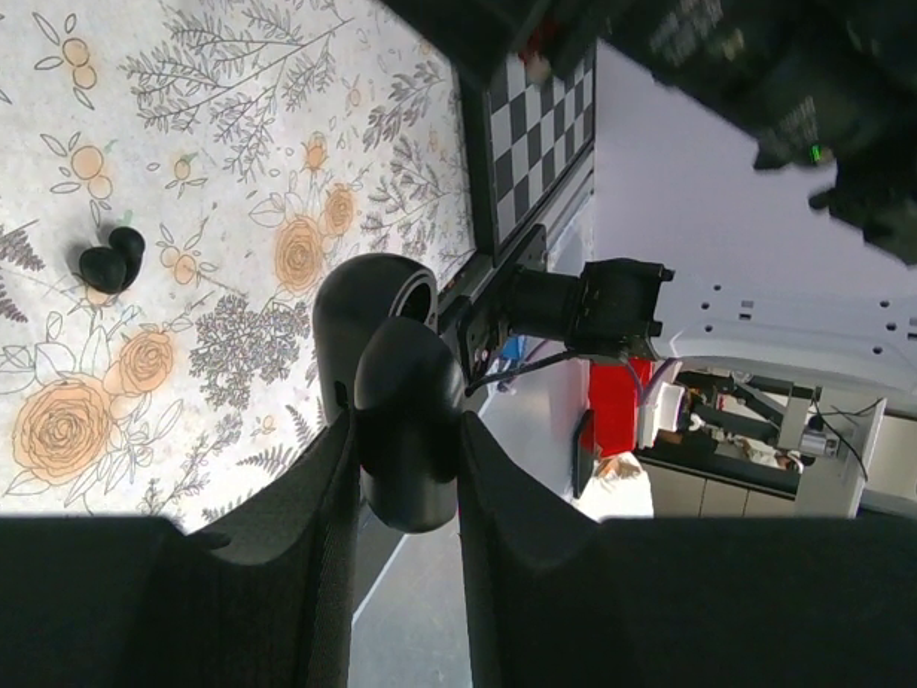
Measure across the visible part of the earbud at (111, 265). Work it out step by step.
True size ≈ 2.5 cm
Edges: (87, 283), (143, 242)
Apparent size = √((143 - 87)² + (283 - 242)²) = 69 px
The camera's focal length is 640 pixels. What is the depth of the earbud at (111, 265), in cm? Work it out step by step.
Depth = focal length × true size / apparent size = 640 × 2.5 / 69 = 23.2 cm
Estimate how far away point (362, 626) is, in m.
0.473
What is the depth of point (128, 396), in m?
0.262
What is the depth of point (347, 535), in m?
0.111
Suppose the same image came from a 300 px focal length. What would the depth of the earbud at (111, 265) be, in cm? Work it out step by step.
Depth = focal length × true size / apparent size = 300 × 2.5 / 69 = 10.9 cm
